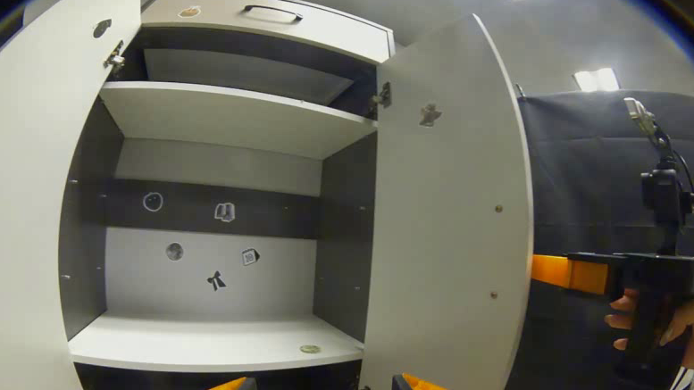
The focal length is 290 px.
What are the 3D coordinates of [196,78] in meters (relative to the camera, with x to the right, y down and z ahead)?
(-0.356, -0.351, 0.586)

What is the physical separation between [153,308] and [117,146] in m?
0.420

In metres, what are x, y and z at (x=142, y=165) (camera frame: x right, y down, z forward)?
(-0.454, -0.100, 0.527)

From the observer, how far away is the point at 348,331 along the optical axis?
0.486m

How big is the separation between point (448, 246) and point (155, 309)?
1.972ft

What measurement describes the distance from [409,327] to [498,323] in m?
0.142

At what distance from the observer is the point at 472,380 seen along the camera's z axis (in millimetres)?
233

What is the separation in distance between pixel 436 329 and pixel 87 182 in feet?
1.957

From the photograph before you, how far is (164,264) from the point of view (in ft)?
1.671

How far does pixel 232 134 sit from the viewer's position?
567mm

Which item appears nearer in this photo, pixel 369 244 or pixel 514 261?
pixel 514 261

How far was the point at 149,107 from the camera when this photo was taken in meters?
0.407

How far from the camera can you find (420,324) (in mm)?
329

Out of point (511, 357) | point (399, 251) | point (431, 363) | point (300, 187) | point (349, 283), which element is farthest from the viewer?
point (300, 187)

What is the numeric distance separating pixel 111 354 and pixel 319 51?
2.270ft

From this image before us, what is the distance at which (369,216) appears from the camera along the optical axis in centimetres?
49.3

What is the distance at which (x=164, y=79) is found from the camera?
56.5cm

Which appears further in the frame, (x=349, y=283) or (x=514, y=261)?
(x=349, y=283)

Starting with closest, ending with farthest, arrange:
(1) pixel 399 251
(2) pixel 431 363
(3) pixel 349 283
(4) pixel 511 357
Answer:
(4) pixel 511 357
(2) pixel 431 363
(1) pixel 399 251
(3) pixel 349 283

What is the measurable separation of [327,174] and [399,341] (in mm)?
469

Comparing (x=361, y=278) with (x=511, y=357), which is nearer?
(x=511, y=357)

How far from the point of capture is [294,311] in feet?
2.083

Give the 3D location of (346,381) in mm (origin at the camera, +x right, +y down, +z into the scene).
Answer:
(6, 401, 438)
